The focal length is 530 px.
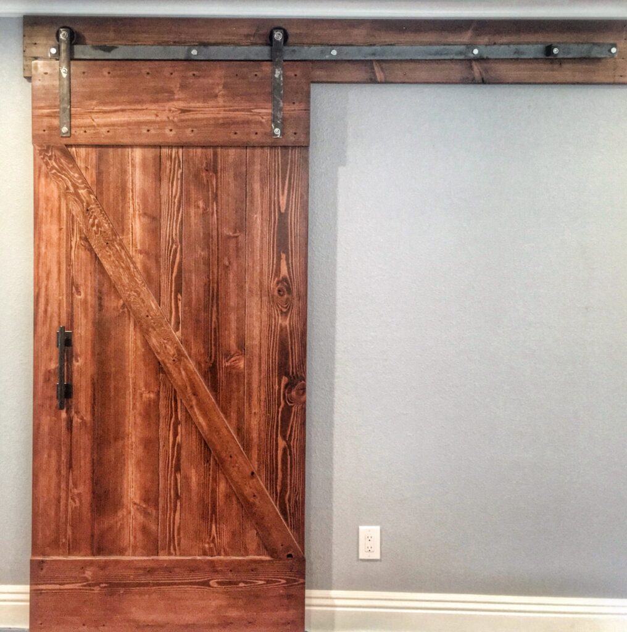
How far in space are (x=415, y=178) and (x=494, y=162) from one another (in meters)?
0.30

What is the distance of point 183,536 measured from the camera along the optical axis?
6.21 feet

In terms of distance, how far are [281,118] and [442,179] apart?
2.02 feet

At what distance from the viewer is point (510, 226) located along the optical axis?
1.93 meters

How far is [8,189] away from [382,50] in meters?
1.44

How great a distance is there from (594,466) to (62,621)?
2.00 m

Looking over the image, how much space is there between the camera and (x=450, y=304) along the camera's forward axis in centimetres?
193

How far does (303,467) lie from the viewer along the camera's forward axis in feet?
6.20

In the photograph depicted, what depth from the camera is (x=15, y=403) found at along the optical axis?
196 centimetres

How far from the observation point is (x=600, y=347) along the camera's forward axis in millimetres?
1936

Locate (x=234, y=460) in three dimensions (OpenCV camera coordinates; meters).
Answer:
(-0.28, 0.51, 1.88)

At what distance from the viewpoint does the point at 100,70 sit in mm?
1854

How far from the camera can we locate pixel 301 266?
1.87 m

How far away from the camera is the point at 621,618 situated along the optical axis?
1.92 m

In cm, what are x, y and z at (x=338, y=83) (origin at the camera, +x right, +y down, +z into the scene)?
(9, -84, 190)

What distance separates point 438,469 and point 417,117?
1.29 metres

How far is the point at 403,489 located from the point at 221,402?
2.44 ft

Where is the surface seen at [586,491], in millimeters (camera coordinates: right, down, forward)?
(1003, 645, 1942)
